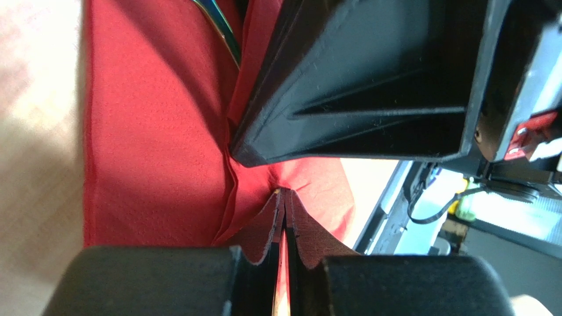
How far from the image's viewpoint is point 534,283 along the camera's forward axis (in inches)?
127.35

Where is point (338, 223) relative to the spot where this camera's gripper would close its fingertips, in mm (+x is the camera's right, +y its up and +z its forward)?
(40, -28, 61)

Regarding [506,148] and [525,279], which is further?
[525,279]

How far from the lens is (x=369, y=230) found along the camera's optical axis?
311mm

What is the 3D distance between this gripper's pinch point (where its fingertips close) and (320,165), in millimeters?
32

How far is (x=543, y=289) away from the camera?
3181 mm

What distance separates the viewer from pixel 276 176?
13.9cm

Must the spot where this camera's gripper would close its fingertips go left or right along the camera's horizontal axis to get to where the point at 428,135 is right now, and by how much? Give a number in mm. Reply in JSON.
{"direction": "right", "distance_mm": 46}

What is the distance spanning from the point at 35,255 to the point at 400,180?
1.096 ft

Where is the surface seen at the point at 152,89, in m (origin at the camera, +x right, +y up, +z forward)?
(-0.040, 0.022, 0.086)

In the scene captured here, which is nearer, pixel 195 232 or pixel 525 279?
pixel 195 232

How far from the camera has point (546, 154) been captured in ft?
0.235

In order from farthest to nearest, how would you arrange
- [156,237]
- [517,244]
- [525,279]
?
[517,244], [525,279], [156,237]

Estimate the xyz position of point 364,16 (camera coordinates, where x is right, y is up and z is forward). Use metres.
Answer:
(0.016, 0.028, 0.056)

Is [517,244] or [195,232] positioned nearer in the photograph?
[195,232]

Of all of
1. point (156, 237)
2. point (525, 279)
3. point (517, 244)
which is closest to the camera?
point (156, 237)

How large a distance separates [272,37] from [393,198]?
11.56 inches

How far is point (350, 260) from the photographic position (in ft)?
0.108

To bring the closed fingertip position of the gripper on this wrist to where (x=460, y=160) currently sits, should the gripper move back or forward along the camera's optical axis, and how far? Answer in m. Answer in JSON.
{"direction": "forward", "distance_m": 0.221}

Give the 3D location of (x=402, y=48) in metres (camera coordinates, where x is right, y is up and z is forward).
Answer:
(0.029, 0.027, 0.069)

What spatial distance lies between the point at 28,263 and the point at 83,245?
0.48 inches

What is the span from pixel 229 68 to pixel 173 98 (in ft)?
0.083

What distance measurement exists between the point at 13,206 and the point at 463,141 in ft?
0.390

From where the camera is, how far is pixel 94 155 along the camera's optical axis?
0.257 feet

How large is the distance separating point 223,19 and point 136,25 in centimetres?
2.9

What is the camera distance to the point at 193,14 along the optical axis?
8.9 centimetres

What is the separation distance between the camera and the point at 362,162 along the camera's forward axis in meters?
0.235
